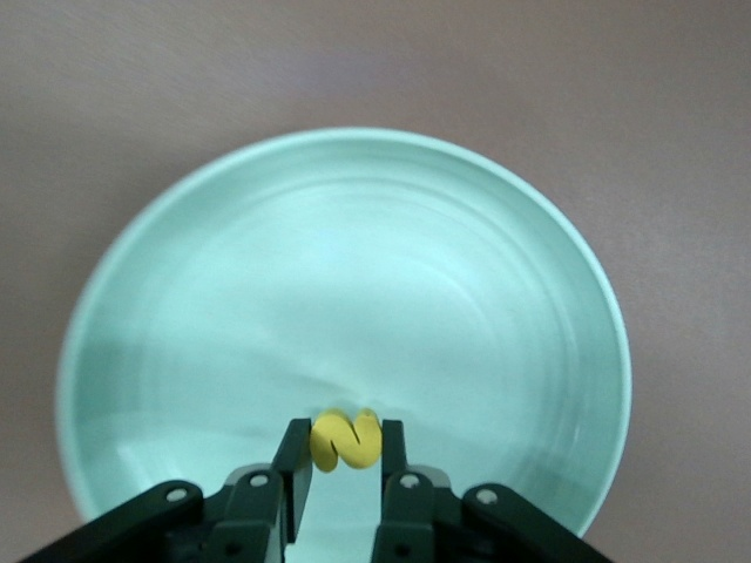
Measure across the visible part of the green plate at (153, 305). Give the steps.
Physical span ≈ 18.7 cm
Edges: (71, 319), (625, 337)
Span in the image = √((625 - 71)² + (337 - 319)²) = 554 px
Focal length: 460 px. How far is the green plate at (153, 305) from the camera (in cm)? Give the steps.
Depth = focal length × physical span / span in the image = 460 × 18.7 / 554 = 15.5 cm
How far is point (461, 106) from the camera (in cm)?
17.0
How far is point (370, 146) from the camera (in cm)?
14.9
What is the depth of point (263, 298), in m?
0.169
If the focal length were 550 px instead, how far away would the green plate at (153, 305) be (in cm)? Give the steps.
Depth = focal length × physical span / span in the image = 550 × 18.7 / 554 = 18.6 cm
